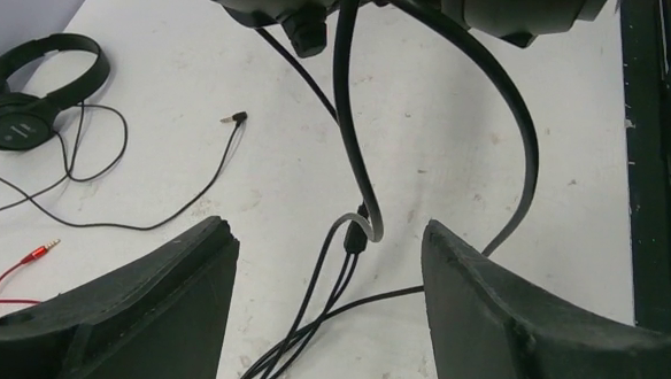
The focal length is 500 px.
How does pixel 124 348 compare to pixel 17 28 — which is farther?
pixel 17 28

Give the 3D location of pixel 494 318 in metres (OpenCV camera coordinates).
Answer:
(0.025, 0.020, 0.077)

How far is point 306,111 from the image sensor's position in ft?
1.600

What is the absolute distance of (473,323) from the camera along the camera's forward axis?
0.087m

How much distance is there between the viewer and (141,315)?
85 mm

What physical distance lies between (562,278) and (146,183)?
38.7 centimetres

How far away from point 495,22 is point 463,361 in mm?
81

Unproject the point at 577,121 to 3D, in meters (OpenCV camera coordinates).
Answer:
(0.197, -0.056, 0.398)

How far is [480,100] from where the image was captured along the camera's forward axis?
1.430 feet

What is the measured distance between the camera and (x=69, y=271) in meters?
0.470

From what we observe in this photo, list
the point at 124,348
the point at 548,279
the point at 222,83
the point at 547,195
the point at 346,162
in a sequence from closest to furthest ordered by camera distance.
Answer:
the point at 124,348
the point at 548,279
the point at 547,195
the point at 346,162
the point at 222,83

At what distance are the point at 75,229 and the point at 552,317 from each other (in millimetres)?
511

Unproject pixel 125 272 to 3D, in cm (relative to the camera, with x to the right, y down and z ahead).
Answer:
(-4.2, 1.7, 10.0)

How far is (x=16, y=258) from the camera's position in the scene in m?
0.498

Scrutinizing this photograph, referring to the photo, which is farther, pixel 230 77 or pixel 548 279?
pixel 230 77

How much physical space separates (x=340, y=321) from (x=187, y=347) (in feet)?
0.896

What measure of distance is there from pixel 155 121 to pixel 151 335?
494 mm

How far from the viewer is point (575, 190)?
1.215 feet

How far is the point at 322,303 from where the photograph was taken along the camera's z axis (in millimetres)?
383

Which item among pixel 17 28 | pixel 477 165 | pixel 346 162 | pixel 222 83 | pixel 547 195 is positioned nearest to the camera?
pixel 547 195

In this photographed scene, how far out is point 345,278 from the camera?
38.8 centimetres

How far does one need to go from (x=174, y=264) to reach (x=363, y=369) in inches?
10.79
